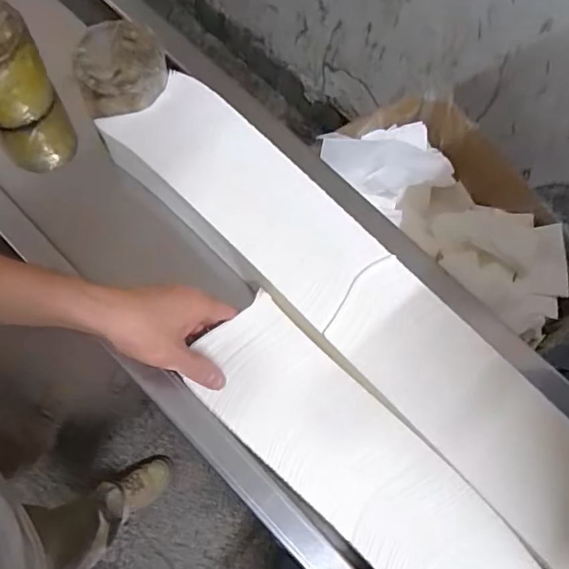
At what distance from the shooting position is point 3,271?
35.8 cm

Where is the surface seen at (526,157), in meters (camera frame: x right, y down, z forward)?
(0.553, -0.286, 1.180)

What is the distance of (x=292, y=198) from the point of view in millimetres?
501

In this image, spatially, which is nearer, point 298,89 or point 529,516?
point 529,516

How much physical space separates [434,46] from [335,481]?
108.0 centimetres

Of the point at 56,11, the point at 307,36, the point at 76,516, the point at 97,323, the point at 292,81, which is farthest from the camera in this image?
the point at 292,81

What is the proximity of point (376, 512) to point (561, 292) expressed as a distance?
0.521 metres

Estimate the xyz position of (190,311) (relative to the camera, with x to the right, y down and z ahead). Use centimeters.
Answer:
(-8.0, 2.3, 39.5)

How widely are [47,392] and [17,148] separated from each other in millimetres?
891

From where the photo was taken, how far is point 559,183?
1.172m

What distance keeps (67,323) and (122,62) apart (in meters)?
0.298

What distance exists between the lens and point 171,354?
38.9 cm

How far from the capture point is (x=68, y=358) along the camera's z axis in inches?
51.70

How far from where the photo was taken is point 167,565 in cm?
112.4

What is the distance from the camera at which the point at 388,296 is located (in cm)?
48.1

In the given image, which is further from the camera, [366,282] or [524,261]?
[524,261]

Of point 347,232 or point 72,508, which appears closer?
point 347,232

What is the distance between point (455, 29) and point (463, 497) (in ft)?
3.395

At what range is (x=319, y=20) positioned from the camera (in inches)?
53.75

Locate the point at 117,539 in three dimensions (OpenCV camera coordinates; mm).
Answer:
(-428, 654, 1130)

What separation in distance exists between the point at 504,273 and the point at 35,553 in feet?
2.376

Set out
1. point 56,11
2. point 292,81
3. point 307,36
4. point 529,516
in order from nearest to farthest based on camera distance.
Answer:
1. point 529,516
2. point 56,11
3. point 307,36
4. point 292,81

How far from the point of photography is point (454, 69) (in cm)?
114.4
